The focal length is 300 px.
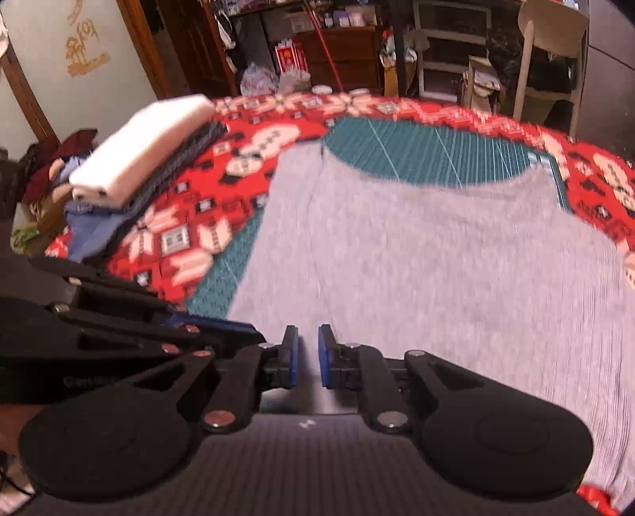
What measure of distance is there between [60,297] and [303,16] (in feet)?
6.250

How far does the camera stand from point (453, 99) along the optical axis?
1418 millimetres

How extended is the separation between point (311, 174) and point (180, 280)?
15.4cm

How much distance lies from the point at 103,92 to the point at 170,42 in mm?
1539

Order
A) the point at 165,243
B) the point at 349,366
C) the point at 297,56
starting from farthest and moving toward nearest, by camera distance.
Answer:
the point at 297,56
the point at 165,243
the point at 349,366

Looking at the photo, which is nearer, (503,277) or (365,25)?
(503,277)

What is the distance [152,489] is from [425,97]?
196.7cm

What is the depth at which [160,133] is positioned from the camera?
31.8 centimetres

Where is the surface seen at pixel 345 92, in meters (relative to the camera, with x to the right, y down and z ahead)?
(0.243, -1.029, 1.575)

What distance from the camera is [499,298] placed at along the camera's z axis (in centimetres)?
16.2

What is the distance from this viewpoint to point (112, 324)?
9.9 centimetres

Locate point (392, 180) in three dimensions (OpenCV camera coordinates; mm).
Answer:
(77, -72, 248)

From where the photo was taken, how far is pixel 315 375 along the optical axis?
0.162 metres

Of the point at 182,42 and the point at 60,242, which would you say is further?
the point at 182,42

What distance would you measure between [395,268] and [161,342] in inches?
5.97

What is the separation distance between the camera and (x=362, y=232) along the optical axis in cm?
21.9

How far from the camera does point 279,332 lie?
0.186 m

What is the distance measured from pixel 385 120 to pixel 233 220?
0.812 ft

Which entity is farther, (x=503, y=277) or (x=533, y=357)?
(x=503, y=277)

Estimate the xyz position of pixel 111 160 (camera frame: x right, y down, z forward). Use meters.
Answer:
(-0.249, -0.128, 0.301)

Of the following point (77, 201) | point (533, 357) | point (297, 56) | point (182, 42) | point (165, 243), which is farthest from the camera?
point (182, 42)

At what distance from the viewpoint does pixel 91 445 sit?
36mm

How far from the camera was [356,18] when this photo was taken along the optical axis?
121.8cm
